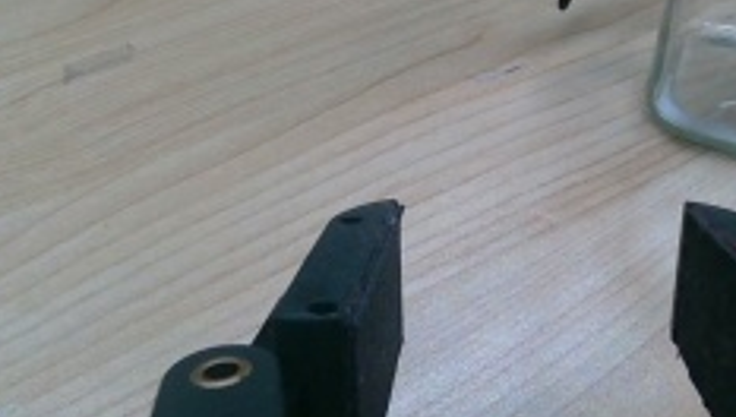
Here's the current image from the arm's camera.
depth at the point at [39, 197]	191 mm
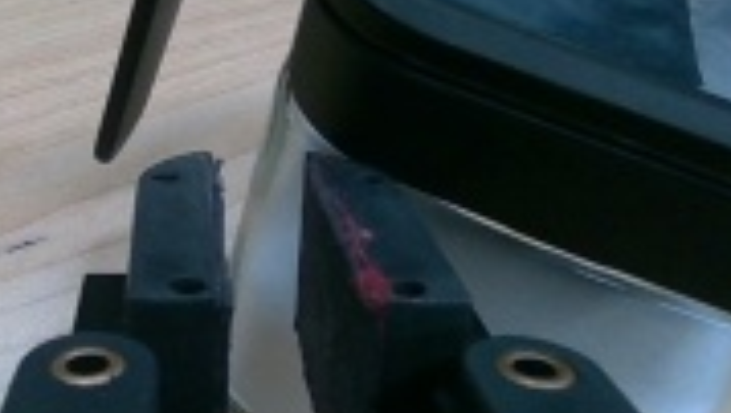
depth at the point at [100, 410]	63 mm
